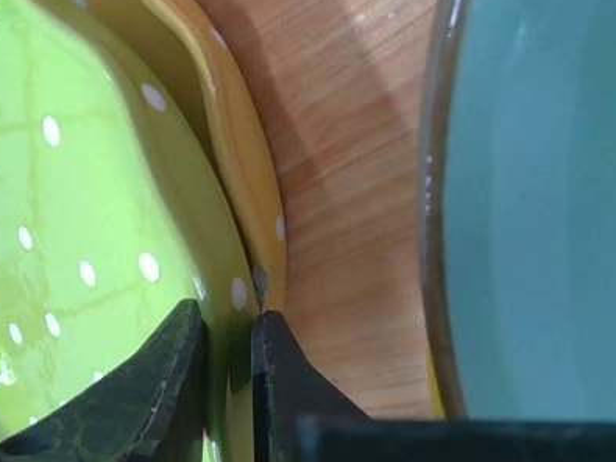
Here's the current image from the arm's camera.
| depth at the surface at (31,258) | 21 centimeters |
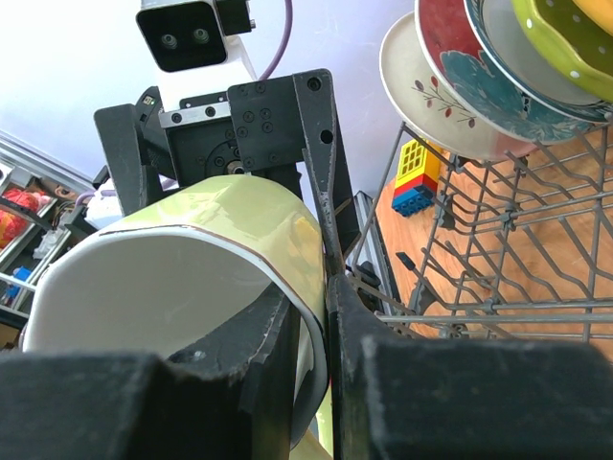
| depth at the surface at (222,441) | 5 centimeters |
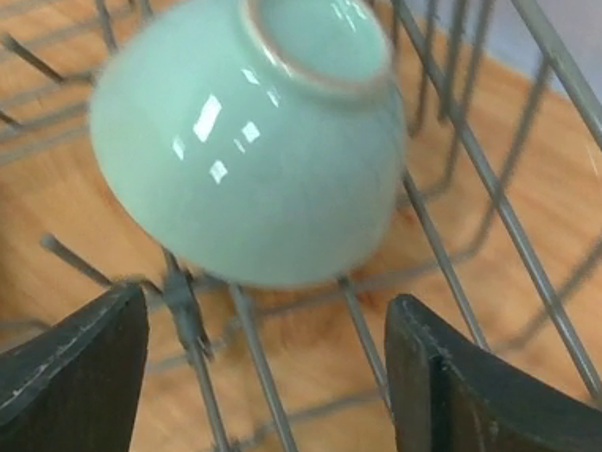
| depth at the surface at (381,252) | 30 centimeters |
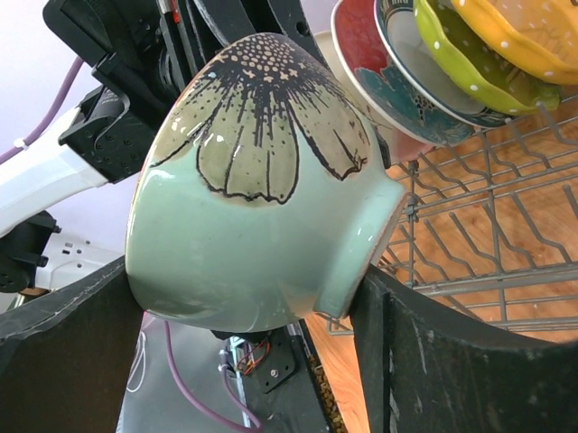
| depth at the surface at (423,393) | 8 centimeters |
